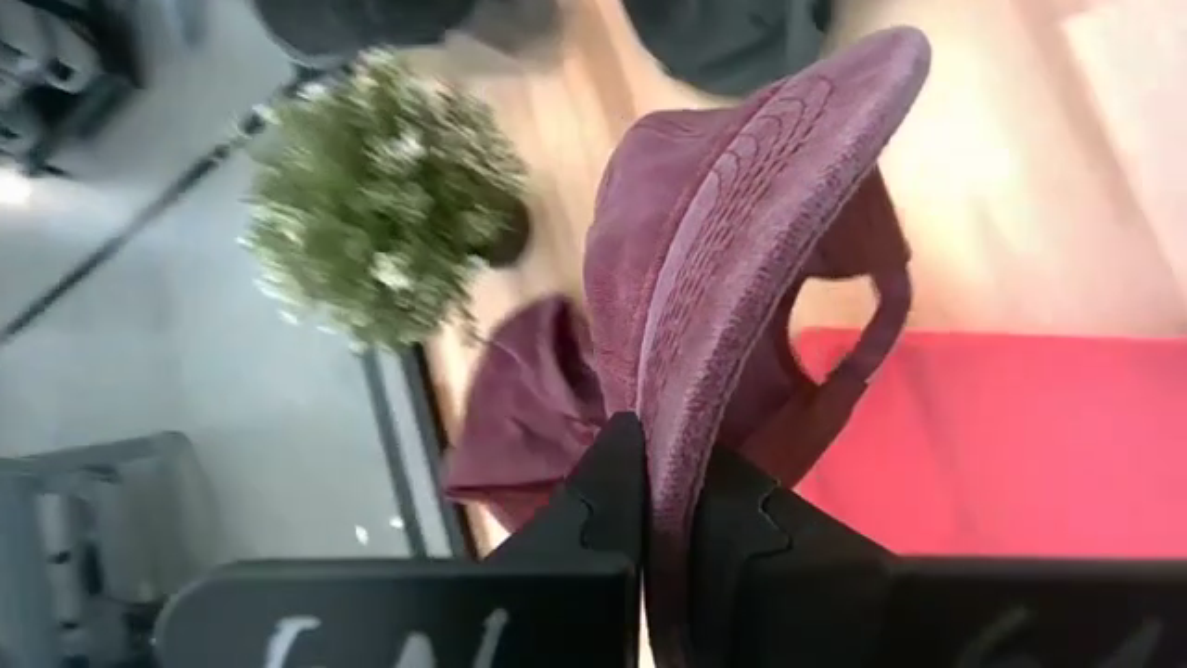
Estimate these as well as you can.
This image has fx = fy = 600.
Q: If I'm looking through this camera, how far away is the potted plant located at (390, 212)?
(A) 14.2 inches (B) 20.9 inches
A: A
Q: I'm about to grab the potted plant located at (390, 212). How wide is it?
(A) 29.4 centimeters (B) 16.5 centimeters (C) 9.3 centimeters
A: B
